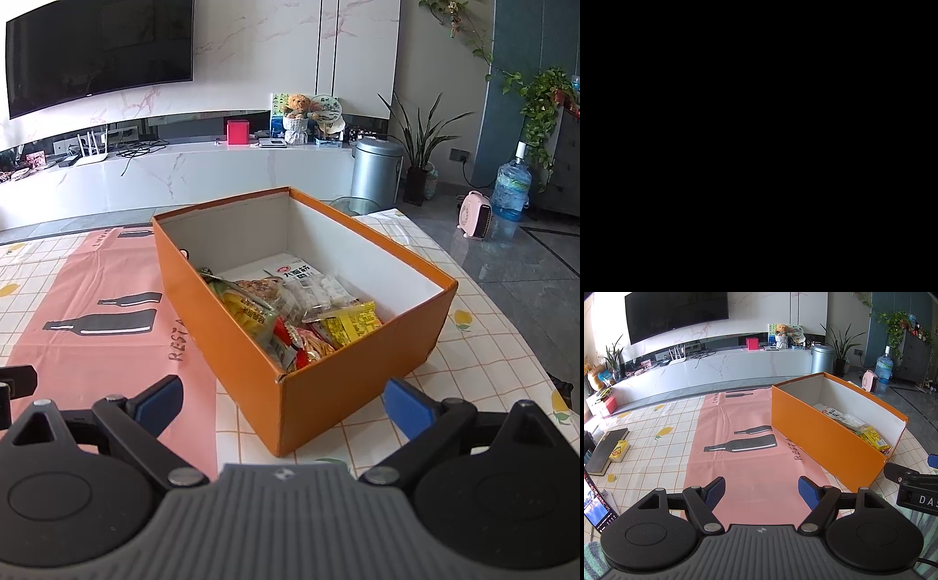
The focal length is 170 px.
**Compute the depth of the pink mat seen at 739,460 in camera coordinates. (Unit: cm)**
35.9

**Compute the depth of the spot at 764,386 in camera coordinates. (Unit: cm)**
157.5

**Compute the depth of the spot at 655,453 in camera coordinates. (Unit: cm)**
37.6

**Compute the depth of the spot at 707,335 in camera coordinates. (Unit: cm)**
151.8

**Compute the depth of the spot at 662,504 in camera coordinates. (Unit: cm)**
7.1

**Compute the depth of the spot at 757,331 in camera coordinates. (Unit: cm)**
158.8

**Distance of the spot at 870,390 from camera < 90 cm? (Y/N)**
N

